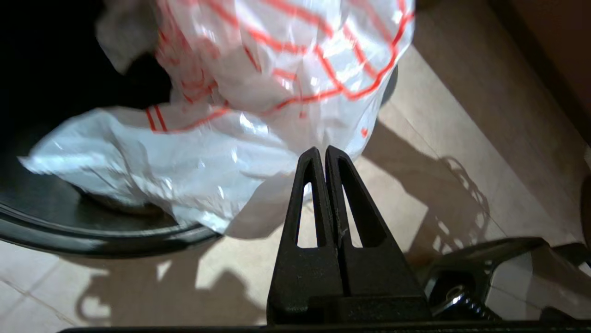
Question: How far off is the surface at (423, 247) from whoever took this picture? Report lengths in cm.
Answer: Depth: 64.6 centimetres.

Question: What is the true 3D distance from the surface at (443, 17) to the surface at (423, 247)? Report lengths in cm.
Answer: ~54.8 centimetres

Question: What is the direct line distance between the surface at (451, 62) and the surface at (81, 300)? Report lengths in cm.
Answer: ~84.2 centimetres

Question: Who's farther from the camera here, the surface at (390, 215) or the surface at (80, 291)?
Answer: Probably the surface at (390, 215).

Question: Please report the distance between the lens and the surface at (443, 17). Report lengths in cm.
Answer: It's roughly 72.5 centimetres from the lens.

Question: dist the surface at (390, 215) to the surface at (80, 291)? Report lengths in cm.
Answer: Best guess: 52.6 centimetres.

